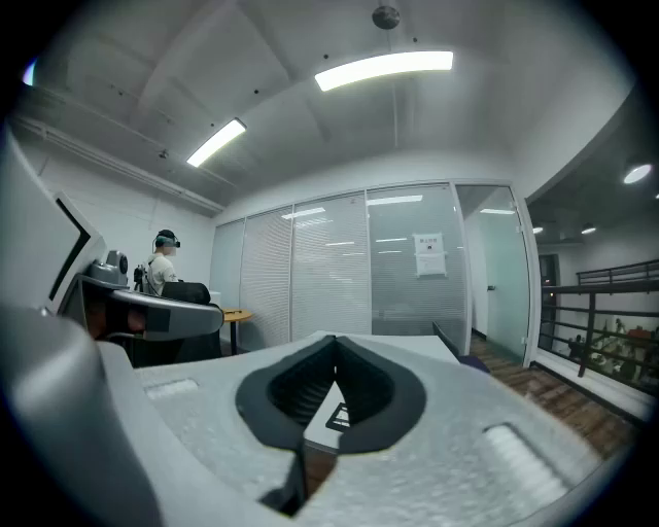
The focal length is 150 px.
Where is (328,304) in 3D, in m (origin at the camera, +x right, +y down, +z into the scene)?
(-0.032, 0.570, 1.952)

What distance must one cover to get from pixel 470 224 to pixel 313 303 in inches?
88.45

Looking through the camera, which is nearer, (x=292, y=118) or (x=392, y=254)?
(x=392, y=254)

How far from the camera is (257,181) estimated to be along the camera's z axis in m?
2.824

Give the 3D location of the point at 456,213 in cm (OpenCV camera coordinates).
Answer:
(152.3, -56.2, 156.4)

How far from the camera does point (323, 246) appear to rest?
2091mm

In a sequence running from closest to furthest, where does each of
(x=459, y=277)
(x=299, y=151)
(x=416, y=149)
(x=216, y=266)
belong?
(x=459, y=277)
(x=416, y=149)
(x=299, y=151)
(x=216, y=266)

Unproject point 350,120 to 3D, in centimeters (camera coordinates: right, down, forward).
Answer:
(30.9, -224.2, 202.3)

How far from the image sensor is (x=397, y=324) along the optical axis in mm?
1638

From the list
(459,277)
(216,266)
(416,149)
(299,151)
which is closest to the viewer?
(459,277)

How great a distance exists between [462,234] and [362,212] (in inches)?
49.72

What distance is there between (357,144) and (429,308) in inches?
100.98

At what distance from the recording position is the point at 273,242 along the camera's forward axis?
241.4cm

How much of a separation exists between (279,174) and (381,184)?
6.176 feet

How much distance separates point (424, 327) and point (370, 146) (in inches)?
103.42

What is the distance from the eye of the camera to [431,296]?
1557mm

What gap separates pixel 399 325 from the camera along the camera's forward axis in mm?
1633

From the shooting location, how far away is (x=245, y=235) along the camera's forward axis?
2700 millimetres

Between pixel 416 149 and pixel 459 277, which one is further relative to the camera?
pixel 416 149

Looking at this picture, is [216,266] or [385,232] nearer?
[385,232]

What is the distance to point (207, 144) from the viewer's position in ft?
5.050

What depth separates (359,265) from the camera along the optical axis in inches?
74.35

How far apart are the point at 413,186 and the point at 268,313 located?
9.058 feet
